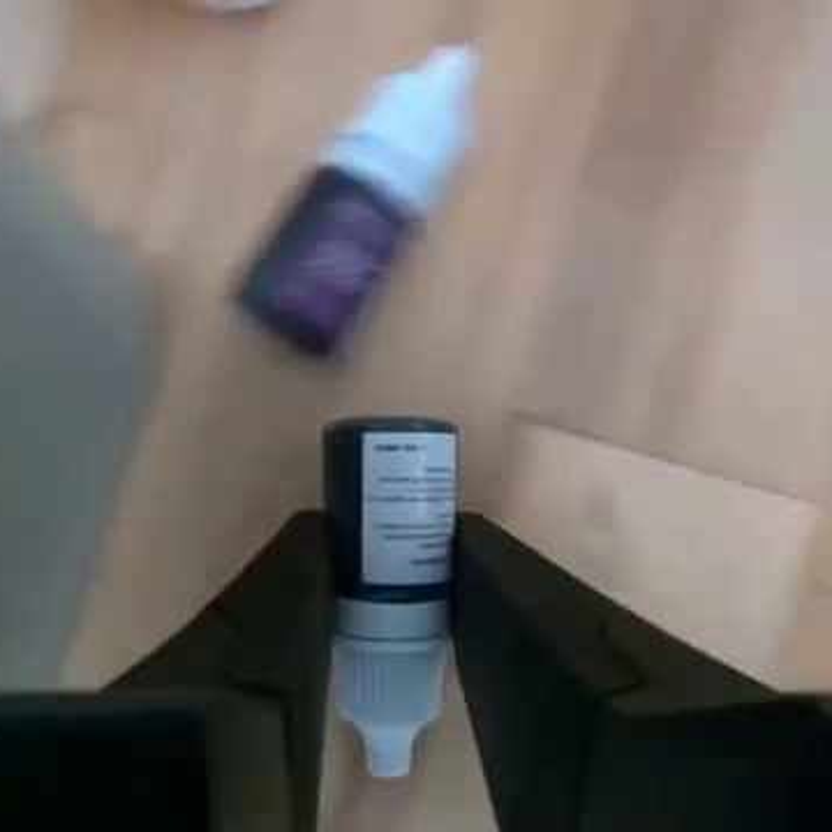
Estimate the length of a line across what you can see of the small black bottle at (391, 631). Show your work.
Actual span ≈ 4.7 cm
Edges: (391, 419), (391, 777)
Span in the image = 777 − 419 = 358 px
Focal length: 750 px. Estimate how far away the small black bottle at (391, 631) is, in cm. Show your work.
Distance from the camera = focal length × actual span ÷ span in the image = 750 × 4.7 ÷ 358 = 9.8 cm
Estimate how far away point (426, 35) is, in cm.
11.5
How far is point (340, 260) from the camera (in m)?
0.102
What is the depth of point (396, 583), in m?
0.094
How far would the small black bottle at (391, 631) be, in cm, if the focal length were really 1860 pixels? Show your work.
Distance from the camera = focal length × actual span ÷ span in the image = 1860 × 4.7 ÷ 358 = 24.4 cm
